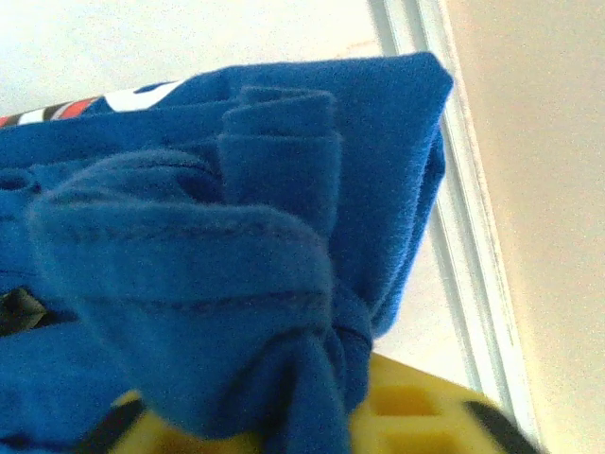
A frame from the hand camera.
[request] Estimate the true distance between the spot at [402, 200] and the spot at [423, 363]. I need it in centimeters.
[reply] Around 14.5 cm.
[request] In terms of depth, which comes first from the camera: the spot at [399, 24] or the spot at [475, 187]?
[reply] The spot at [399, 24].
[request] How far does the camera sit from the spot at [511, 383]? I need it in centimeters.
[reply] Around 24.6 cm.
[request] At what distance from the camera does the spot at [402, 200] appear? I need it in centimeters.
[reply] Around 8.6 cm.
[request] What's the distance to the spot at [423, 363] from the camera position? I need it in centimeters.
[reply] Around 19.9 cm.
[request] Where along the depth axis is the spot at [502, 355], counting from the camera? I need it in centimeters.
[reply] Around 24.0 cm.
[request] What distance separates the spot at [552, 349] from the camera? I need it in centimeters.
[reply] Around 23.3 cm.
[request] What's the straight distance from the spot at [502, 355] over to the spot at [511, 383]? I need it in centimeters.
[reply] Around 2.4 cm.
